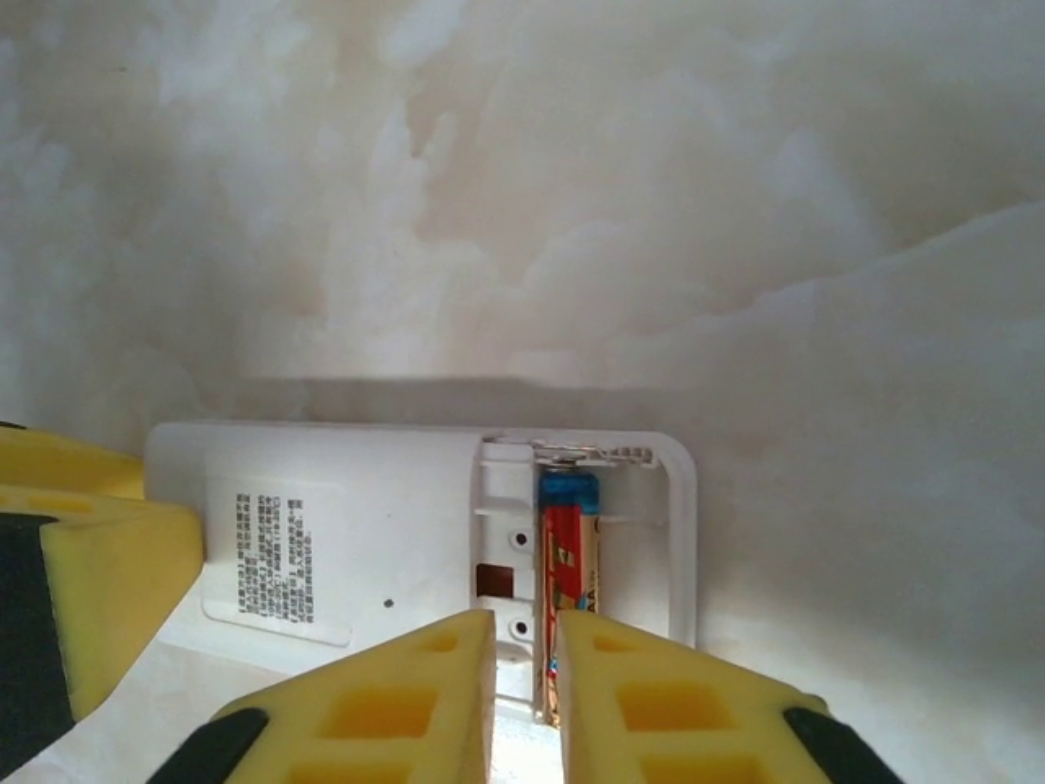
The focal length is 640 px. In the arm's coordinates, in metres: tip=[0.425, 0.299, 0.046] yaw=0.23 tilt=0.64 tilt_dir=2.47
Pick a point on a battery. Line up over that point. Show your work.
Battery: at (567, 579)
Where the gripper would land: (572, 608)
Error right in the picture ≈ 0.000 m
Error up in the picture ≈ 0.004 m
Picture right, in the arm's axes = (cos(yaw), sin(yaw)) = (cos(0.23), sin(0.23)) = (0.974, 0.228)
Picture up, in the arm's axes = (-sin(yaw), cos(yaw)) = (-0.228, 0.974)
Move = error right · picture right + error up · picture up = 0.000 · (0.974, 0.228) + 0.004 · (-0.228, 0.974) = (-0.001, 0.004) m
Target = tip + move = (0.425, 0.299) + (-0.001, 0.004) = (0.424, 0.303) m
Distance to move = √((-0.001)² + 0.004²) = 0.004 m
Lined up before moving (within 0.02 m)? 0.004 < 0.02, so yes
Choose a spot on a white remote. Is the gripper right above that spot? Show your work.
White remote: at (377, 523)
Where the gripper would land: (572, 608)
Error right in the picture ≈ -0.036 m
Error up in the picture ≈ 0.013 m
Picture right, in the arm's axes = (cos(yaw), sin(yaw)) = (cos(0.23), sin(0.23)) = (0.974, 0.228)
Picture up, in the arm's axes = (-sin(yaw), cos(yaw)) = (-0.228, 0.974)
Move = error right · picture right + error up · picture up = -0.036 · (0.974, 0.228) + 0.013 · (-0.228, 0.974) = (-0.038, 0.004) m
Target = tip + move = (0.425, 0.299) + (-0.038, 0.004) = (0.387, 0.303) m
Distance to move = √((-0.038)² + 0.004²) = 0.038 m
Lined up (within 0.02 m)? 0.038 ≥ 0.02, so no
